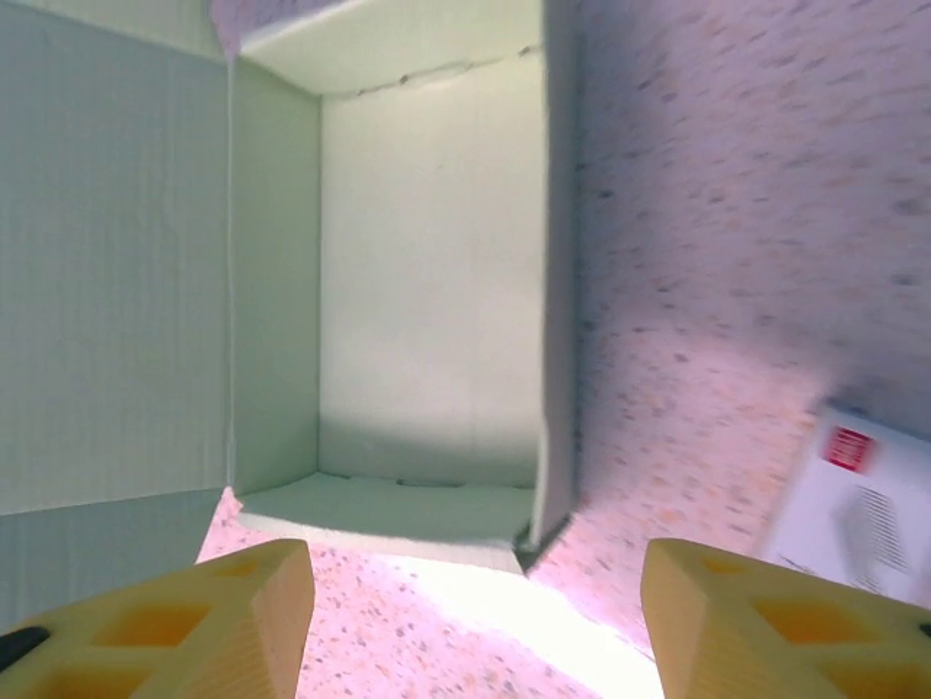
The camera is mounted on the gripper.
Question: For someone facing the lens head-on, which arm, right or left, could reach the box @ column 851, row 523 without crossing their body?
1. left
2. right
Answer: 1

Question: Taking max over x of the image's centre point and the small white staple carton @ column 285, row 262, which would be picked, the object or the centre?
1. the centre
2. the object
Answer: 1

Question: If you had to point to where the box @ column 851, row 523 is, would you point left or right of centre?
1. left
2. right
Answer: 2

